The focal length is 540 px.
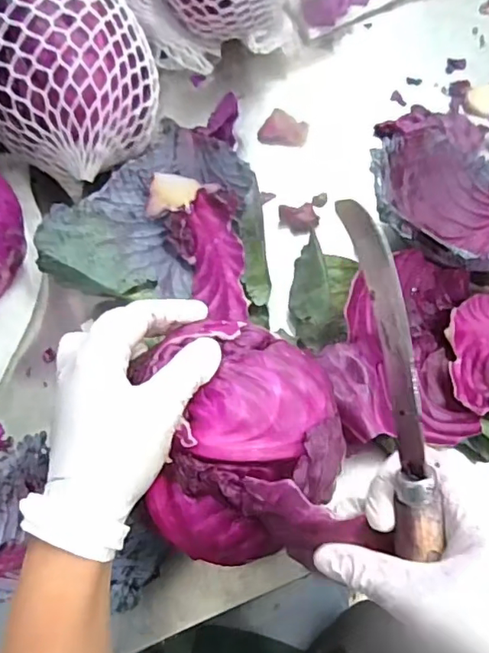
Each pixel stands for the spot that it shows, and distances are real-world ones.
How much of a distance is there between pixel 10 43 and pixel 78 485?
1.027 ft

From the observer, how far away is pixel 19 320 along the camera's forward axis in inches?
17.69

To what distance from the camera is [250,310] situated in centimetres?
42.3

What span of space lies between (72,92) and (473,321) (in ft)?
1.08

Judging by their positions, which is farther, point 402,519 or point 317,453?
point 317,453

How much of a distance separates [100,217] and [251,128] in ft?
0.58

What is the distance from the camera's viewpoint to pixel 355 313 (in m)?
0.40

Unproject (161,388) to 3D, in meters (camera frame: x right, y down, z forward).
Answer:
(-0.041, 0.033, 0.266)

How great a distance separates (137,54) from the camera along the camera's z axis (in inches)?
18.01

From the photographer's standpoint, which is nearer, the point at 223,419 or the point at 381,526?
the point at 381,526

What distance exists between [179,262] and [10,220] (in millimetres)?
127

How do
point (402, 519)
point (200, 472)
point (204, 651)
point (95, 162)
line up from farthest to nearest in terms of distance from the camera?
point (204, 651) > point (95, 162) > point (200, 472) > point (402, 519)

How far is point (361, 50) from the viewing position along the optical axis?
0.57 metres

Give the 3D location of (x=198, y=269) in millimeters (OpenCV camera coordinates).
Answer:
(-37, -40, 460)

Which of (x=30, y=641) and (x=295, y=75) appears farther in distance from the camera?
(x=295, y=75)

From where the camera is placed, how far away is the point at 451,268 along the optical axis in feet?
1.39

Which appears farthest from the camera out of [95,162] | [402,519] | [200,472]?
[95,162]

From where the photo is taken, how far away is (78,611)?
0.770ft

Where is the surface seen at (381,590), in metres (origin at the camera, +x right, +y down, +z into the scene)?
(0.059, 0.114, 0.213)

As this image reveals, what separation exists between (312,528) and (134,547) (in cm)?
16.3

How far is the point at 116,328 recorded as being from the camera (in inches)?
11.66

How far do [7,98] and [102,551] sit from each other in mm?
332

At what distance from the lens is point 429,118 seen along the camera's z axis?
506mm
